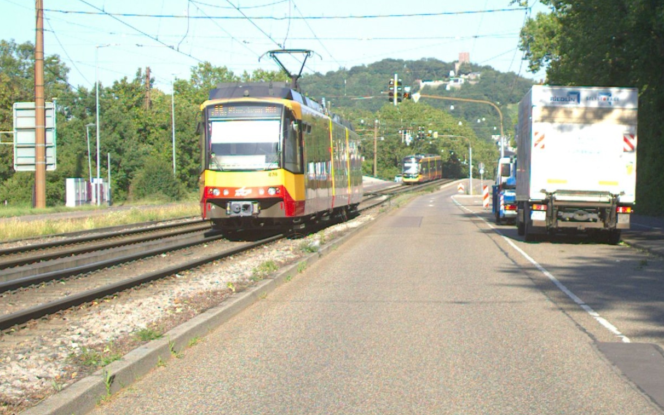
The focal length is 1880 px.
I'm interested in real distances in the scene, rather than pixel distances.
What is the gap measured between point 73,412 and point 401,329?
8025 mm

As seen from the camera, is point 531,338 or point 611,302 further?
point 611,302

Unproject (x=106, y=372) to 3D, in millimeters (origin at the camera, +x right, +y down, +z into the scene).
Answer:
(-1613, 1166, 13431)

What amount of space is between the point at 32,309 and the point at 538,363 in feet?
25.8

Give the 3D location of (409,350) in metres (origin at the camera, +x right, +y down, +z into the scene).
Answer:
(0.69, 1.26, 16.69)

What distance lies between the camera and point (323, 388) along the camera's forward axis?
1355 cm

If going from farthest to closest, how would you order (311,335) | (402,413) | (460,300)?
(460,300) → (311,335) → (402,413)

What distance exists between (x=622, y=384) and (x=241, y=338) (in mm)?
4679

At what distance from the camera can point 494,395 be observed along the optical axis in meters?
13.3

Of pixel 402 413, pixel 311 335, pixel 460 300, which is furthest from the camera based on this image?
pixel 460 300

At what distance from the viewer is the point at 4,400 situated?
36.4 feet

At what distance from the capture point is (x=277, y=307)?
71.7ft

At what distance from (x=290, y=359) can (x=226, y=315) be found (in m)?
3.32

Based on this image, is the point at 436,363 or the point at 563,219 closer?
the point at 436,363

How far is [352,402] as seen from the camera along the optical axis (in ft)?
41.9

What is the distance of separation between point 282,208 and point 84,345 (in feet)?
96.5

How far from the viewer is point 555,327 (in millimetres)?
19674

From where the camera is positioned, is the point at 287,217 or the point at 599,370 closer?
the point at 599,370

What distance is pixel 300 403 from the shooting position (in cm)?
1273

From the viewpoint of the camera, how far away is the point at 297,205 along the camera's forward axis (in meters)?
44.9

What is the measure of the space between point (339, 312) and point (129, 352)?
6.59 meters

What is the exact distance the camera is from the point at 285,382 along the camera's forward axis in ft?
45.7

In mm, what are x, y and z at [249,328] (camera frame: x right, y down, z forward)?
(-826, 1211, 18905)
